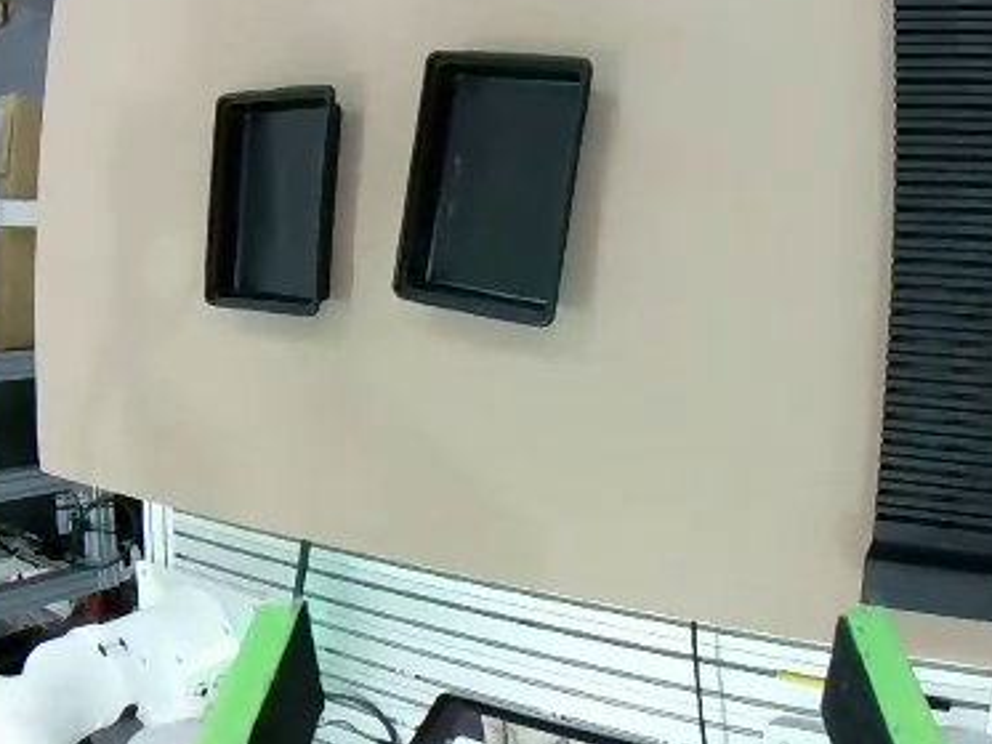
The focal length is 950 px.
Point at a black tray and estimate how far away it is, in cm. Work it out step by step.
Pixel: (496, 152)
Edges: (472, 311), (510, 56)
Size in the image = sqrt((510 - 472)^2 + (311 - 56)^2) = 258 px
True size ≈ 18.8 cm
Distance = focal length * true size / size in the image = 950 * 18.8 / 258 = 69.2 cm
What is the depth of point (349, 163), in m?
0.769
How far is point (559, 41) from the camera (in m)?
0.674
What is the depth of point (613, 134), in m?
0.658
